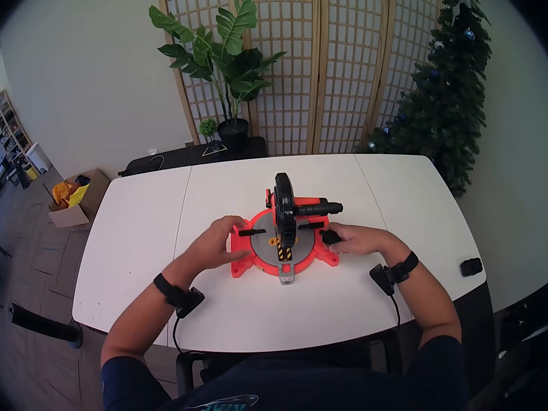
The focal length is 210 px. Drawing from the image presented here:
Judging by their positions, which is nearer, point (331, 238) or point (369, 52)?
point (331, 238)

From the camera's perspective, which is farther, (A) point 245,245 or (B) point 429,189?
(B) point 429,189

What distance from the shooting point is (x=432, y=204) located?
22.99 inches

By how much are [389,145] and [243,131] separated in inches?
33.85

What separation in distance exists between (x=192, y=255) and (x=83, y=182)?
189.9 cm

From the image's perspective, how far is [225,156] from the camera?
1.164 meters

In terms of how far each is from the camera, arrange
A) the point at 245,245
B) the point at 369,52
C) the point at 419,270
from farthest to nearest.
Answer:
the point at 369,52 > the point at 245,245 > the point at 419,270

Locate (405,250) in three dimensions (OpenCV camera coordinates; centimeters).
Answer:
(25.2, 8.4, 33.8)

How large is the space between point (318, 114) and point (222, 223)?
108.9 centimetres

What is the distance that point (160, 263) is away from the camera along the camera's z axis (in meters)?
0.488

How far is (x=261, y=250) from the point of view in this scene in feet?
1.556

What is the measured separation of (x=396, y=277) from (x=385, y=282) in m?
0.039

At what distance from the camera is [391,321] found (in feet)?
1.261

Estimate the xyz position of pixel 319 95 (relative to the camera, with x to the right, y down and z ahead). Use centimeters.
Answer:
(27.4, -65.4, 111.3)

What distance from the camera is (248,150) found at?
124.1cm

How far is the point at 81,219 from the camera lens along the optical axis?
118.8cm

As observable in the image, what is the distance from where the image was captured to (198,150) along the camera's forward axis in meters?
1.284

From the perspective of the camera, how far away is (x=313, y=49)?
88.9cm

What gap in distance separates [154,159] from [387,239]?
1.411m

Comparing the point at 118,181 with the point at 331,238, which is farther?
the point at 118,181

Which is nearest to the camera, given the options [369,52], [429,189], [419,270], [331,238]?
[419,270]

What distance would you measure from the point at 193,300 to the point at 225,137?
1.017 metres

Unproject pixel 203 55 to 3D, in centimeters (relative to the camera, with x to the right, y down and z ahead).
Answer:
(-33.4, -73.1, 78.4)
